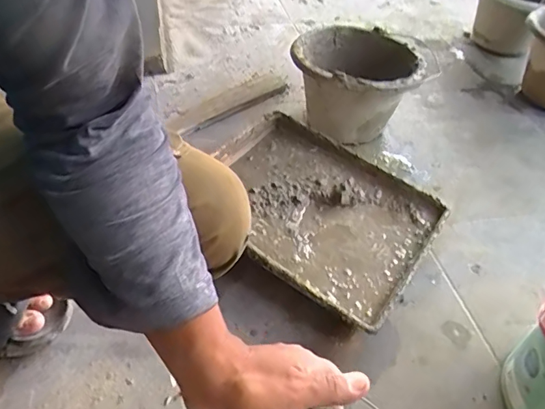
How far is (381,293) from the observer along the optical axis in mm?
622

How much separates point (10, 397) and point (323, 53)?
0.79 metres

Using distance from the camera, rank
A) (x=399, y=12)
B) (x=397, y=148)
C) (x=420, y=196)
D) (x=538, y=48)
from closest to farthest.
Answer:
(x=420, y=196), (x=397, y=148), (x=538, y=48), (x=399, y=12)

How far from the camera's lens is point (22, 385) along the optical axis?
21.38 inches

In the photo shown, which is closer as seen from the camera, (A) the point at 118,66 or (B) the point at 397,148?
(A) the point at 118,66

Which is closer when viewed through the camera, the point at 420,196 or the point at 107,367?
the point at 107,367

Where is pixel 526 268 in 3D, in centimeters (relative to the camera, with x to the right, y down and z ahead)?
(38.3, 9.7, 68.6)

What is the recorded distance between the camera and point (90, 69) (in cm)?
29.3

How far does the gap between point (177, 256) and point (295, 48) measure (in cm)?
62.5

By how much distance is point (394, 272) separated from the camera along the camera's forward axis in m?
0.65

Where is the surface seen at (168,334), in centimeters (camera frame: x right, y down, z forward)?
(-7.4, 9.3, 32.7)

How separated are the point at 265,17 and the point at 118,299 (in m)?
1.17

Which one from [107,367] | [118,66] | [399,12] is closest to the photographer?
[118,66]

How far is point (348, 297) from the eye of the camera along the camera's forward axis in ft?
2.04

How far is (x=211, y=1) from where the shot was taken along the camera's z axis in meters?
1.40

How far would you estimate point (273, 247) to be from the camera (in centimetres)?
66.3

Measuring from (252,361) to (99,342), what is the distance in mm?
347

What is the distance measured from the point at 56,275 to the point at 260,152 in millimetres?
478

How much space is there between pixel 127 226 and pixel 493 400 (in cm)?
49.1

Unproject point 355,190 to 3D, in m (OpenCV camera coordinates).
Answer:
(0.139, -0.023, 0.762)

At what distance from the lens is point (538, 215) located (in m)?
0.79

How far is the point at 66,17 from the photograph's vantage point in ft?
0.86

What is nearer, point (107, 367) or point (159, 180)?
point (159, 180)
